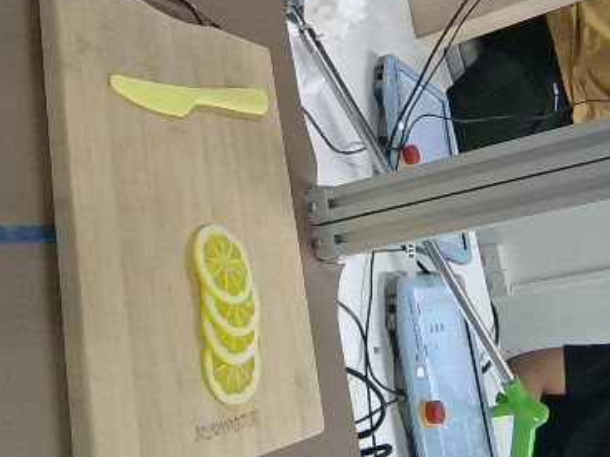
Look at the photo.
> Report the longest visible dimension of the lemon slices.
Approximately 124 mm.
